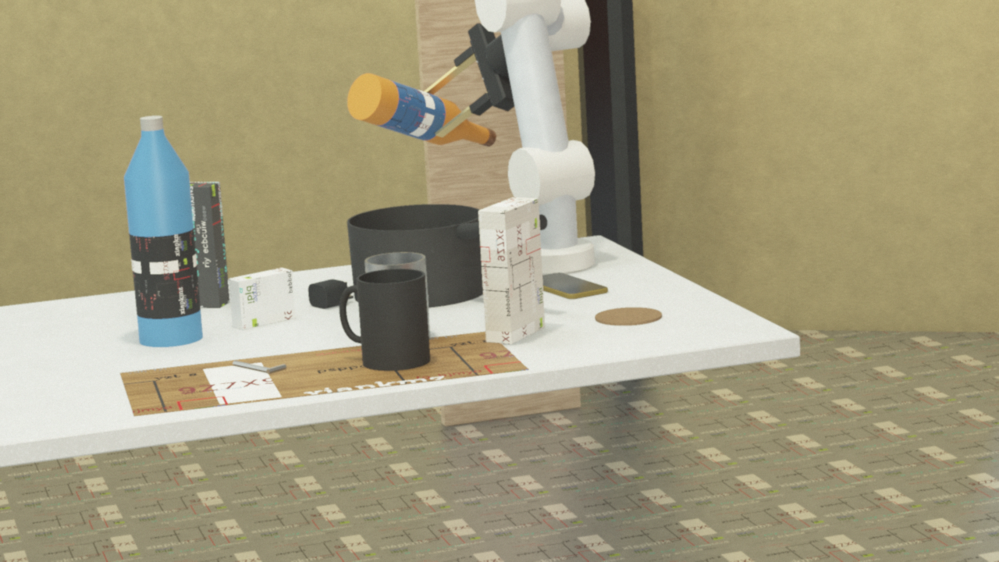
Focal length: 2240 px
- Please tell me the depth of the mug near <390, 318> as seen from the camera. (in centimeters) Tell me briefly.
- About 286 cm from the camera.
- Give me the range from the camera to the phone near <570, 286>. (in centimeters) Tell me briefly.
- 326 cm or so.
- Is the distance from the camera to the charger near <326, 293> greater than the distance to the spot at <478, 196>?
- no
- How far from the camera would you say the pot near <438, 246> is (centimeters)? Answer in a sentence.
- The depth is 320 cm.
- Distance from camera: which is greater, the spot at <212, 478> or the spot at <261, 282>? Answer in a sentence.
- The spot at <212, 478> is the more distant one.
- How long would a straight line from the mug near <390, 318> to the phone near <570, 286> be (centimeters)? Tell me briefly.
- About 47 cm, straight-line.
- Does the spot at <198, 145> or the spot at <350, 338> sit farther from the camera? Answer in a sentence.
- The spot at <198, 145> lies farther out.
